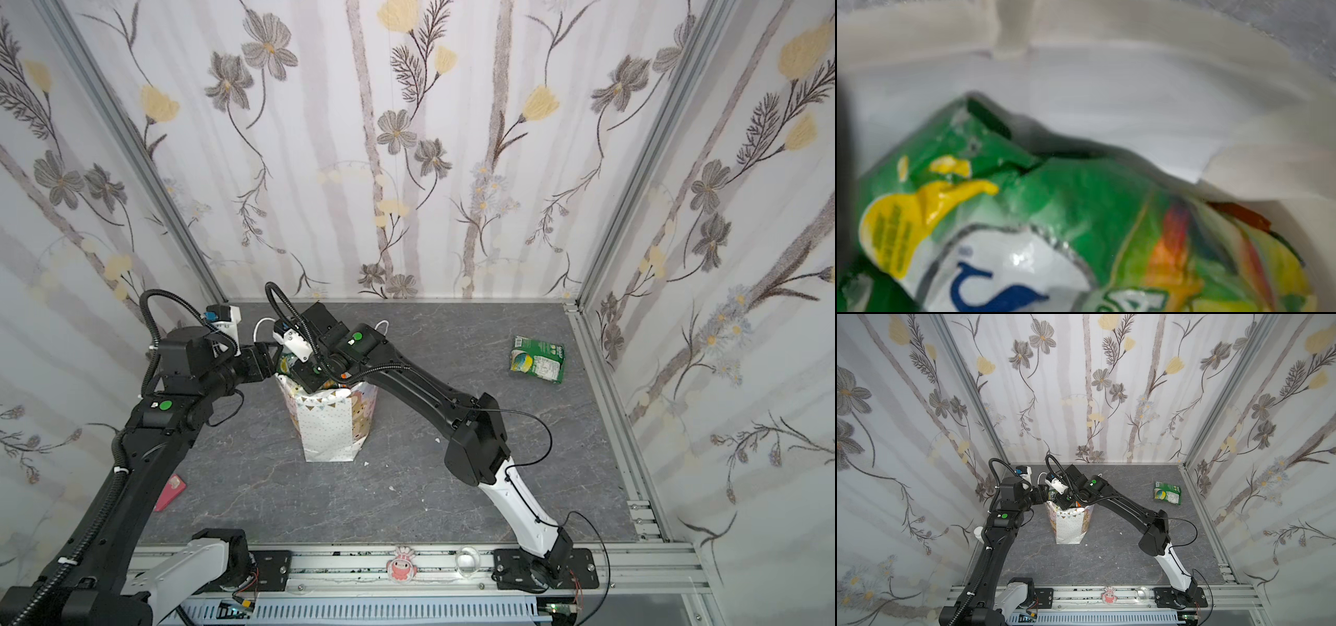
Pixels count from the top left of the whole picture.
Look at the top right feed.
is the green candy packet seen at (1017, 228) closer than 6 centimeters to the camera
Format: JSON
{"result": false}
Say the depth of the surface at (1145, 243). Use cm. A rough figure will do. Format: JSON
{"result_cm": 9}
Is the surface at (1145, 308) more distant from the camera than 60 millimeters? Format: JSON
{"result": true}
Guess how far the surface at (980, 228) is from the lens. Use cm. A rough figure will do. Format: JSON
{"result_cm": 8}
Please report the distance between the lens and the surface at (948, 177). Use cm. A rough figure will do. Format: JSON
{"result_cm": 8}
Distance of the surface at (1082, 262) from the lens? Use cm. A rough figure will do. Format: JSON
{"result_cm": 9}
